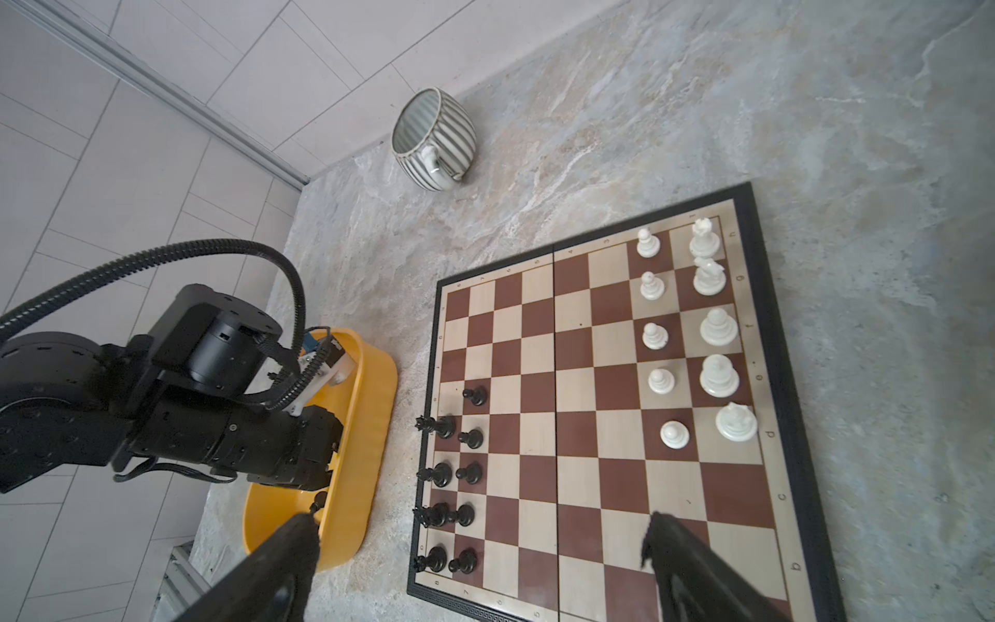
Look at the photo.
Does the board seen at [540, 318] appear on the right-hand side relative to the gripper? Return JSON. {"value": true}
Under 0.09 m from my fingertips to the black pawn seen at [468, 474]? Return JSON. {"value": false}
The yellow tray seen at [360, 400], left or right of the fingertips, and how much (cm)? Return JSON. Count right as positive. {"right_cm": -12.0}
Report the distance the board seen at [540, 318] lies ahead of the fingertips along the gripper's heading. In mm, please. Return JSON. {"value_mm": 221}
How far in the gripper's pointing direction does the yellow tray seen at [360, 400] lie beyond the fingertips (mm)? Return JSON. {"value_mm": 238}
